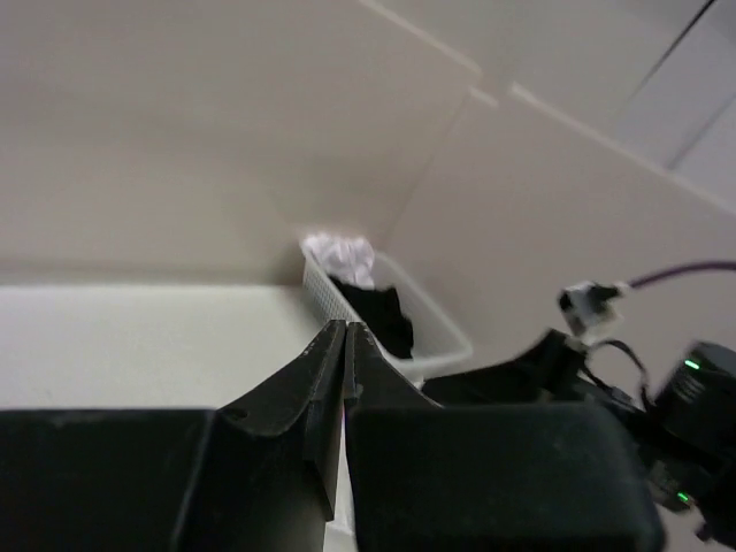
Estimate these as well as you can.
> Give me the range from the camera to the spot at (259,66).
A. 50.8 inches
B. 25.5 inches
B
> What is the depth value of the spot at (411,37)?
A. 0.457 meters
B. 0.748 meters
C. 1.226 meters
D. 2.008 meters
B
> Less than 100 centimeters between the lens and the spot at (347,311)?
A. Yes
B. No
A
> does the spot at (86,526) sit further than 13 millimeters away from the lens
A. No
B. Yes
B
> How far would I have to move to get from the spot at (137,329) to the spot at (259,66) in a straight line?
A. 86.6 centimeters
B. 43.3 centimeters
B
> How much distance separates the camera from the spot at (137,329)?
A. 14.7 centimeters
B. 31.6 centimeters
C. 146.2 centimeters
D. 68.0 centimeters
D
